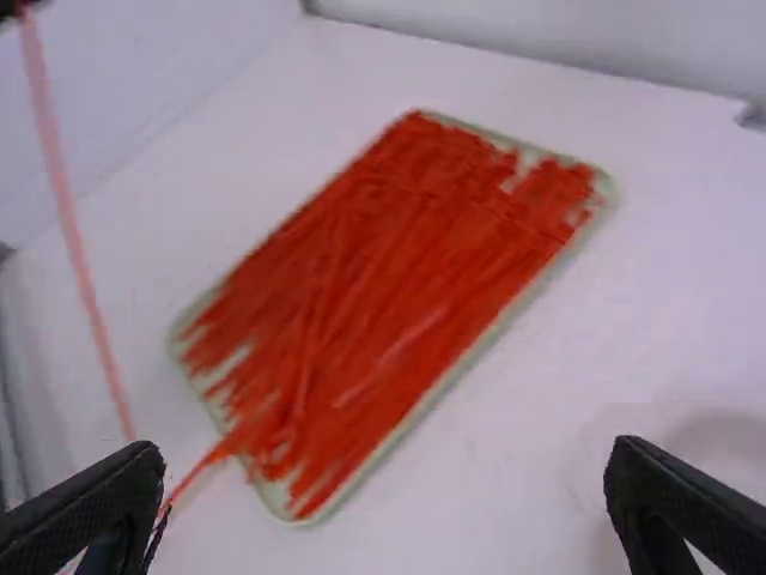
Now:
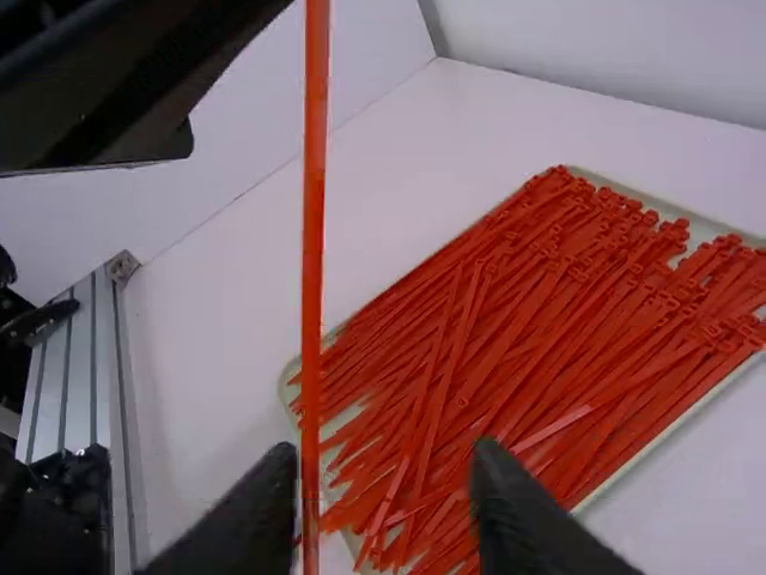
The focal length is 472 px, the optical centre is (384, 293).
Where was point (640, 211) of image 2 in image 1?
[481, 145]
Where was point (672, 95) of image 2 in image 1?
[509, 41]
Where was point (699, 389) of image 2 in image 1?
[521, 285]
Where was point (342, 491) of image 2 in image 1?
[235, 423]
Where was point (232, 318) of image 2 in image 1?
[119, 288]
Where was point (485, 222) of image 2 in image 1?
[351, 167]
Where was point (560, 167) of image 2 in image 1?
[416, 112]
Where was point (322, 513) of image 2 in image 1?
[217, 445]
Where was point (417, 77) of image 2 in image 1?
[288, 36]
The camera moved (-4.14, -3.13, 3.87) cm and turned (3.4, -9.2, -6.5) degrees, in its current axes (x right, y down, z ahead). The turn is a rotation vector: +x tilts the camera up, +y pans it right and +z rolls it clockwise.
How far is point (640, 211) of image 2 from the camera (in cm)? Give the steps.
In image 1: (481, 145)
Lens distortion: small
Without the rotation = (481, 145) rotated by (-3.4, 9.2, 6.5) degrees = (576, 185)
Shift in x = 576 - 640 = -64 px
Pixels from centre = 576 - 384 = 192 px
Depth = (focal length * move right - pixels from centre * move ahead) / shift = (472 * (-4.14) - 192 * 3.87) / (-64) = (-1954.08 - 743.04) / (-64) = -2697.12 / (-64) = 42.1 cm
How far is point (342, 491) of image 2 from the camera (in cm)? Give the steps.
In image 1: (235, 423)
Lens distortion: small
Without the rotation = (235, 423) rotated by (-3.4, 9.2, 6.5) degrees = (298, 435)
Shift in y = 435 - 491 = -56 px
Pixels from centre = 435 - 293 = 142 px
Depth = (focal length * move down - pixels from centre * move ahead) / shift = (472 * (-3.13) - 142 * 3.87) / (-56) = (-1477.36 - 549.54) / (-56) = -2026.9 / (-56) = 36.2 cm
